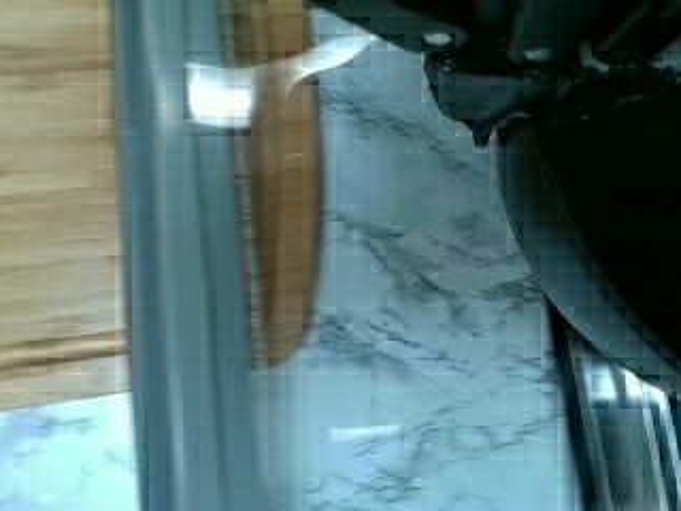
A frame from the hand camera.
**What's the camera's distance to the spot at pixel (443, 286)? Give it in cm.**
30.0

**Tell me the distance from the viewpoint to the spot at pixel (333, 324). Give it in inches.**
11.5

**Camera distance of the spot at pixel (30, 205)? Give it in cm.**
27.5

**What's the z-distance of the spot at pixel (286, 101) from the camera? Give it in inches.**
11.5

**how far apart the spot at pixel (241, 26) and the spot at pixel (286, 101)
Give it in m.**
0.040

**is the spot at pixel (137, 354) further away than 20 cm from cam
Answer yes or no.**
yes

